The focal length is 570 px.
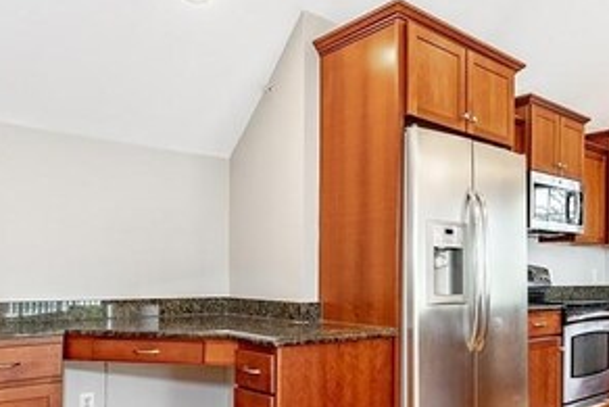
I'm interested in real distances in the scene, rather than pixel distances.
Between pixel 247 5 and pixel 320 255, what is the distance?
1.34m

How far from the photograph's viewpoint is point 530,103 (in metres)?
3.96

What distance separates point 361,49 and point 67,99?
1.55m

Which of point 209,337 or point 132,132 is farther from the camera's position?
point 132,132

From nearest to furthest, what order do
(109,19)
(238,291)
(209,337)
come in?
(209,337), (109,19), (238,291)

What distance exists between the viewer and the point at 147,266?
3.54 metres

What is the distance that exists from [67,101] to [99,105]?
0.49 feet

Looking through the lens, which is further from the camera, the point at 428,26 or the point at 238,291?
the point at 238,291

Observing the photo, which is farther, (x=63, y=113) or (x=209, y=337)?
(x=63, y=113)

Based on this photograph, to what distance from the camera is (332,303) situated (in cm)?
298

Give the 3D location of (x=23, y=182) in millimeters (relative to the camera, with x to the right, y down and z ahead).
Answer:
(-1420, -81, 3227)

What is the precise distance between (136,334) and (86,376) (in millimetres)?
815

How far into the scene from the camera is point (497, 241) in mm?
2926

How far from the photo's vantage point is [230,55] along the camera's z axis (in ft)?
10.9

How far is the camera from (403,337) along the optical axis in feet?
8.55

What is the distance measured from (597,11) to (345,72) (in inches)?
96.6

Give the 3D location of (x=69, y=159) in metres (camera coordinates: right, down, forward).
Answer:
(-1.24, -0.21, 3.37)

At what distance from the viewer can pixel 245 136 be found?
12.2 feet

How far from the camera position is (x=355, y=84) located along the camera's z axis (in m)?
2.98

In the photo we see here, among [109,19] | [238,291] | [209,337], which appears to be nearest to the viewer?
[209,337]

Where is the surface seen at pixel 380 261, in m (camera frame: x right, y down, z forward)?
(0.38, 0.29, 2.72)

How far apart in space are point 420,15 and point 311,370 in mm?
1717

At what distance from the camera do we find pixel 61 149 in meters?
3.35
